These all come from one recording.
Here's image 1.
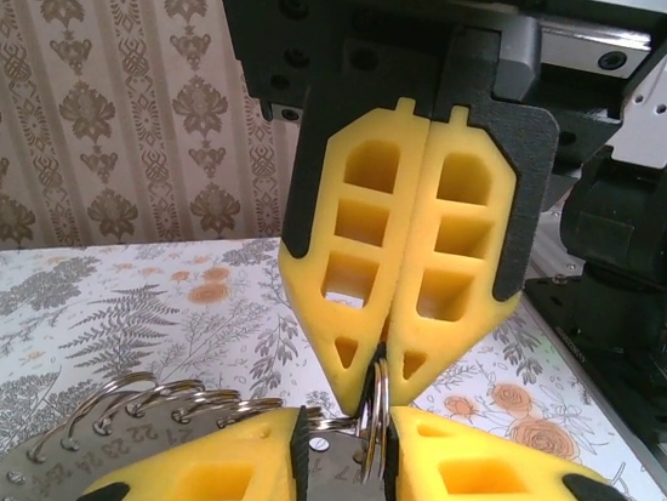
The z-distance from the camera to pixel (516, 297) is 98 mm.
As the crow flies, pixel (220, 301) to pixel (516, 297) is 405 mm.
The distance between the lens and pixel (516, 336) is 401 mm.
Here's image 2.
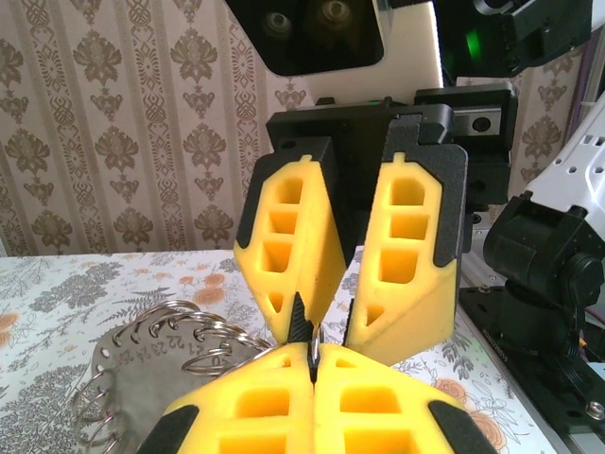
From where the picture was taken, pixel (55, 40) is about 526 mm away.
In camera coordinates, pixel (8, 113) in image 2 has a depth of 563 mm.
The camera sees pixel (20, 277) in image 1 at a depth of 532 mm.
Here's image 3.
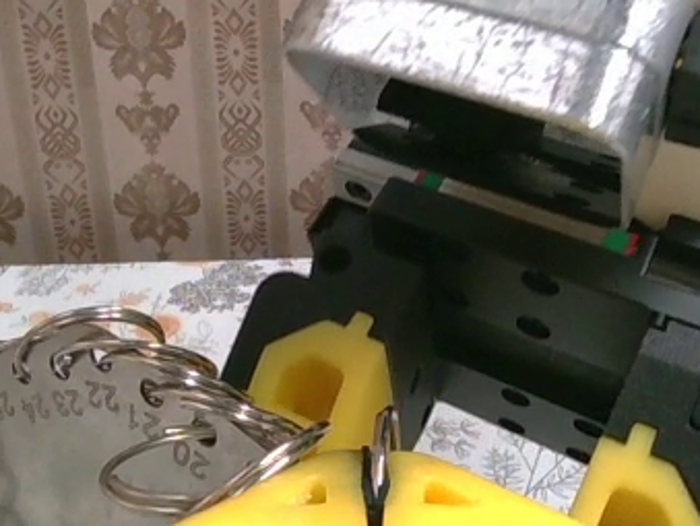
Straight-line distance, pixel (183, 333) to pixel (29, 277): 147 mm.
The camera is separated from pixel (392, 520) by 76 mm.
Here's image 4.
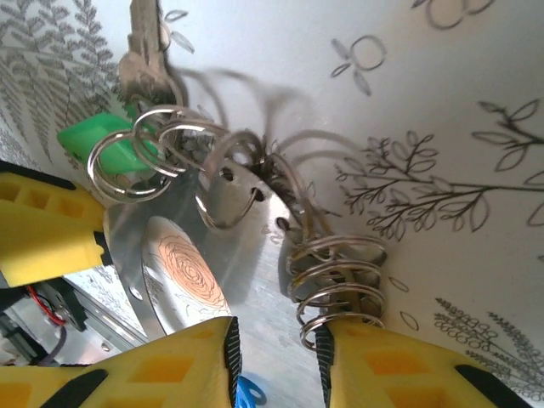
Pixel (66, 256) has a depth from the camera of 147 mm.
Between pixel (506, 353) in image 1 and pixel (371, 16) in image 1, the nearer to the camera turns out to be pixel (371, 16) in image 1.
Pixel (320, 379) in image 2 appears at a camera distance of 72 mm.
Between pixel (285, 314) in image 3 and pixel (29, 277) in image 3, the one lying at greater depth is pixel (29, 277) in image 3.
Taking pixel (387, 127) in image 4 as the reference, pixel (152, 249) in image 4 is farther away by 82 mm.
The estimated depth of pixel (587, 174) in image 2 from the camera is 298 mm.
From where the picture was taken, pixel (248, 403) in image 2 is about 73 mm away.
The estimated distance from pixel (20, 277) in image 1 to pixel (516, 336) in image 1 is 530 mm.
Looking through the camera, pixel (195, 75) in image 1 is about 576 mm away.
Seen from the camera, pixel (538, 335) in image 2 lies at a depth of 344 mm.
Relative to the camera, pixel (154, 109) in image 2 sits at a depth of 569 mm.
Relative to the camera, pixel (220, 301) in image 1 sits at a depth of 471 mm.
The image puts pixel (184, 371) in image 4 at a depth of 64 mm.
